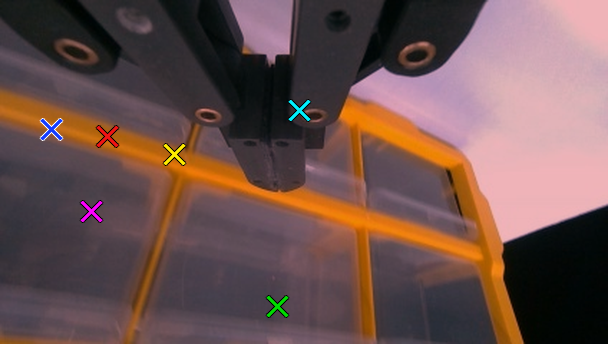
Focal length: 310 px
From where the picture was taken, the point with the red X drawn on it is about 154 mm away.
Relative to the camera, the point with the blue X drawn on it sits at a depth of 146 mm.
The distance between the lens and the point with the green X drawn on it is 159 mm.
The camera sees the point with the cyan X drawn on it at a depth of 73 mm.
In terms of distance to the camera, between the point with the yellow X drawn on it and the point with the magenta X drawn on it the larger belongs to the point with the yellow X drawn on it.
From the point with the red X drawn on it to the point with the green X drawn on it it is 120 mm.
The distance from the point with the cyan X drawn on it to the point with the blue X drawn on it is 139 mm.
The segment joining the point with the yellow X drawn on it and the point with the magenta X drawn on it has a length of 47 mm.
